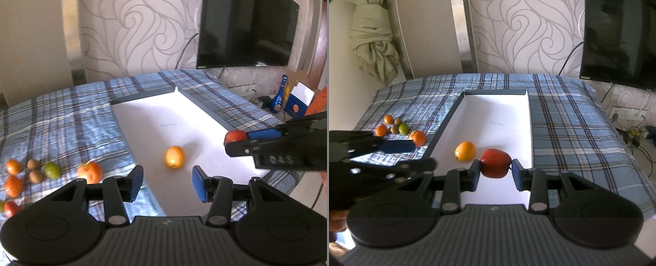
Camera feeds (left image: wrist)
1. How far does the camera sit from the orange-yellow fruit seen at column 174, row 156?
about 0.248 meters
2. What's the camera's distance to the spot at pixel column 92, row 171?
about 0.232 meters
3. Which is the closer of the two, the spot at pixel column 100, row 130 or the spot at pixel column 270, row 20?
the spot at pixel column 100, row 130
4. Let me know the depth of the spot at pixel column 61, row 174.
about 0.251 meters
5. Which of the spot at pixel column 132, row 89 and the spot at pixel column 135, row 52 is at the front, depth-wise?
the spot at pixel column 132, row 89
